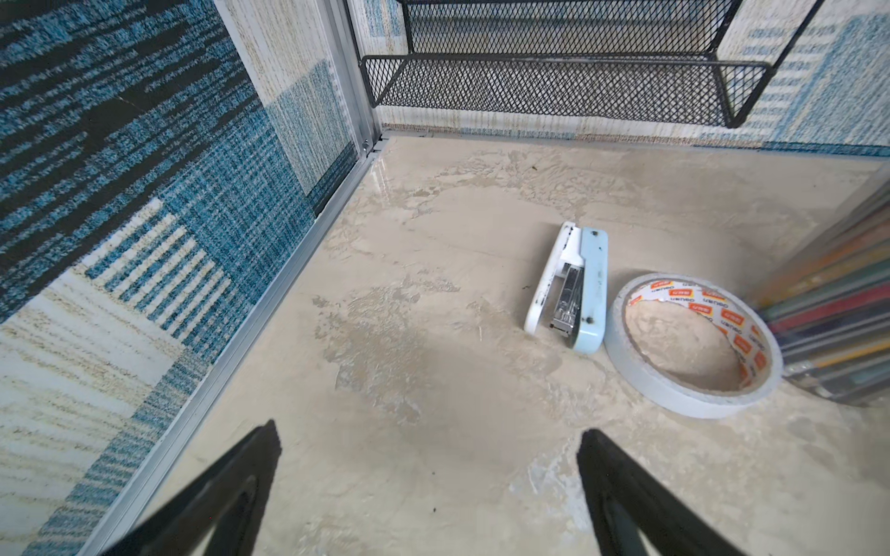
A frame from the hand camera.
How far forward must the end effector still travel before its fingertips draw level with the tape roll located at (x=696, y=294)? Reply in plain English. 13.1 cm more.
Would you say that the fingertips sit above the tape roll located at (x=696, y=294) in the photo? No.
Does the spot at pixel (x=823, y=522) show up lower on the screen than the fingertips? Yes.
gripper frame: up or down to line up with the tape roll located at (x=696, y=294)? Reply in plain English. Move the gripper down.
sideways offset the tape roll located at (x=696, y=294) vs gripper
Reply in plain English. Estimate: 19.2 cm right.
